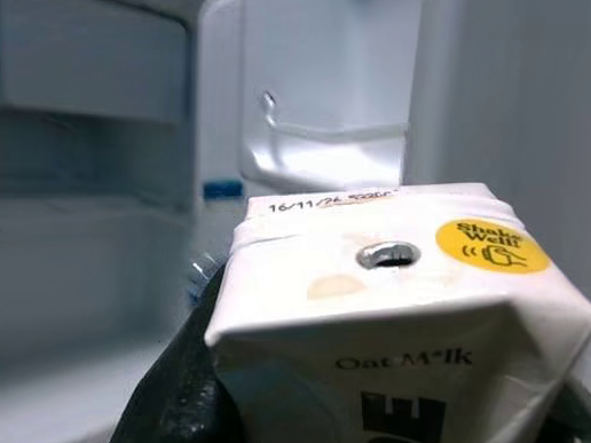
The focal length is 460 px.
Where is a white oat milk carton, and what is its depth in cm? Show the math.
Position in the image: (364, 427)
Opposite edges: (213, 354), (577, 354)
Span in pixels = 577 - 213 = 364 px
Real span: about 4.4 cm
Depth = focal length * real span / span in pixels = 460 * 4.4 / 364 = 5.6 cm
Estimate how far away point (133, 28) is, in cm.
45.2
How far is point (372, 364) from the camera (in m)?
0.056
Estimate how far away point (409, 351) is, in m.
0.055
